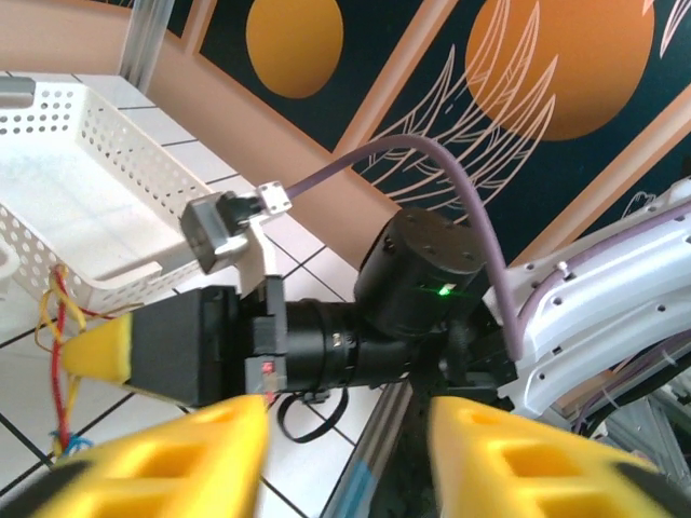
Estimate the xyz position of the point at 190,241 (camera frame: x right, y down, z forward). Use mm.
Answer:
(-95, -13, 265)

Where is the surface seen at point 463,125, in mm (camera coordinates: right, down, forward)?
(183, -206, 646)

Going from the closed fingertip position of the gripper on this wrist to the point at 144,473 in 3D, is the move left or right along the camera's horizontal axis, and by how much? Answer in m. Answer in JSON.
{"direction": "left", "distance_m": 0.033}

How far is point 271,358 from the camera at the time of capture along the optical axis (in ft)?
0.698

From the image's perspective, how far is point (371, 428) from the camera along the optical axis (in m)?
0.487

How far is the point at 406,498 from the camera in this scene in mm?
434

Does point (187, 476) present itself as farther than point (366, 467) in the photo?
No

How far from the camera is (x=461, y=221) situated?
0.699 m

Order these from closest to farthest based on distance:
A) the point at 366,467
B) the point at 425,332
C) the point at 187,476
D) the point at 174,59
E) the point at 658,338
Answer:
the point at 187,476, the point at 425,332, the point at 658,338, the point at 366,467, the point at 174,59

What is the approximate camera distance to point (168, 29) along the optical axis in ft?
2.517

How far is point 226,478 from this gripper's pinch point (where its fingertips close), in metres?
0.036

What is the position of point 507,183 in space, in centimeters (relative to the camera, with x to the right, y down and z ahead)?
(25.2, -11.9, 65.3)

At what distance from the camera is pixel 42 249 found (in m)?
0.349

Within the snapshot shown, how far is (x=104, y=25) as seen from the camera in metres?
0.708

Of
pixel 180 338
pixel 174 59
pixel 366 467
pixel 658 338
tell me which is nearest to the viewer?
pixel 180 338

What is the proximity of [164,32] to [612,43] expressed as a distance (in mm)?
724

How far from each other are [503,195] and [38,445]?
0.635 metres

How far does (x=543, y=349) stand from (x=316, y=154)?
54.9 cm

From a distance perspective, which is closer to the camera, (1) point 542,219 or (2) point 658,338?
(2) point 658,338

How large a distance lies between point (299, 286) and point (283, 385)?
402mm

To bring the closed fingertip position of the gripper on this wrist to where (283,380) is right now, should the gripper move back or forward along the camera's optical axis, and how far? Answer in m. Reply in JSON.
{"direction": "forward", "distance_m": 0.119}

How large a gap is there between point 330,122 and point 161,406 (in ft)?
1.706

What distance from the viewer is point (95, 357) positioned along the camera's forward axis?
203mm

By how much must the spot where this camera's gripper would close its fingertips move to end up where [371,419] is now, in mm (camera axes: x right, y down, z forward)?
(32, 151, 407)

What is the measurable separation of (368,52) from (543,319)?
52.7 cm

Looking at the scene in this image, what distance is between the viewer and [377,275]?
242 millimetres

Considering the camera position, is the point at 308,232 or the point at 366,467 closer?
the point at 366,467
